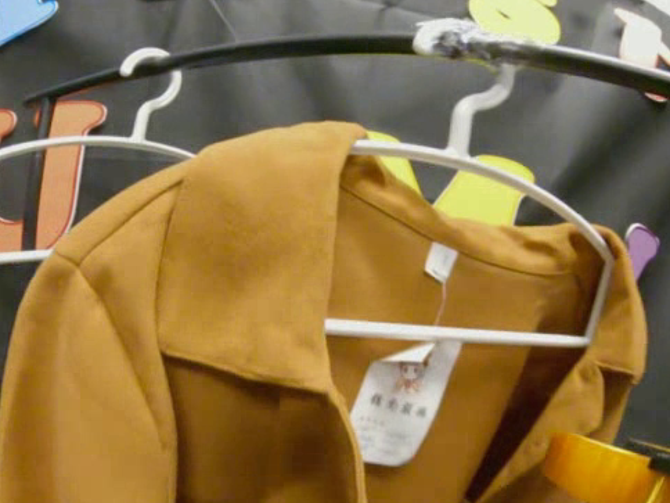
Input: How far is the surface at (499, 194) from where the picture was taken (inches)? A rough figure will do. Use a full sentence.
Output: Relative to the camera, the surface at (499, 194) sits at a depth of 24 in.
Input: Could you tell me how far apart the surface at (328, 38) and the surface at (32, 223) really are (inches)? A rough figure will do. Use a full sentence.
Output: As the crow flies, the surface at (328, 38) to the surface at (32, 223) is 13 in.
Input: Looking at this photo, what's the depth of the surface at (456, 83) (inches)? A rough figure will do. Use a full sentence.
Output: The surface at (456, 83) appears at a camera distance of 25 in.
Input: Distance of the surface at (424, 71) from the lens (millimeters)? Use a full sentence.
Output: Looking through the camera, the surface at (424, 71) is about 619 mm away.
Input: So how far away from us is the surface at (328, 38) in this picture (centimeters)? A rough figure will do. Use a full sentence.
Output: The surface at (328, 38) sits 22 cm from the camera.
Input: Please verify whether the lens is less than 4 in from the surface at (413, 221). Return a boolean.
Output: false
